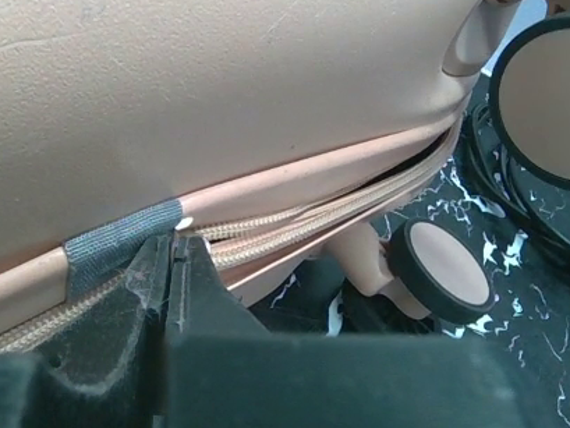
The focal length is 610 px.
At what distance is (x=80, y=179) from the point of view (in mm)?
138

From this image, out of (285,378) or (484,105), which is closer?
(285,378)

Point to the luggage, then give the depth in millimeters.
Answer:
[31,4], 111 millimeters

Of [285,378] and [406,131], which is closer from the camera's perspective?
[285,378]

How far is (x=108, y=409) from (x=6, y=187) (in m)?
0.090

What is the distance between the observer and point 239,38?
5.79 inches

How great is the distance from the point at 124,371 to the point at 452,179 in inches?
14.96

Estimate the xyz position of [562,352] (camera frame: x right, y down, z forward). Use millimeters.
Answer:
(153, 76, 365)

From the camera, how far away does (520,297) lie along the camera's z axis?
0.378 meters

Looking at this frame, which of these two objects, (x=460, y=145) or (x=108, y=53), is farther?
(x=460, y=145)

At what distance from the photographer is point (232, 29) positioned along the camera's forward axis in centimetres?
14.4

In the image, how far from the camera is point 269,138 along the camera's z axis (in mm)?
175

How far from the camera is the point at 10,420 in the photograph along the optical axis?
0.109ft

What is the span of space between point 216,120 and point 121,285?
0.212 feet

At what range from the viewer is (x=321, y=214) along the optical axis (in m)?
0.208

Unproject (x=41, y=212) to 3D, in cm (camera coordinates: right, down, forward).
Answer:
(-5.8, 0.0, 13.6)

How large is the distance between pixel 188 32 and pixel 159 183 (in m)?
0.040

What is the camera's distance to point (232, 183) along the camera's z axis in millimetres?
172
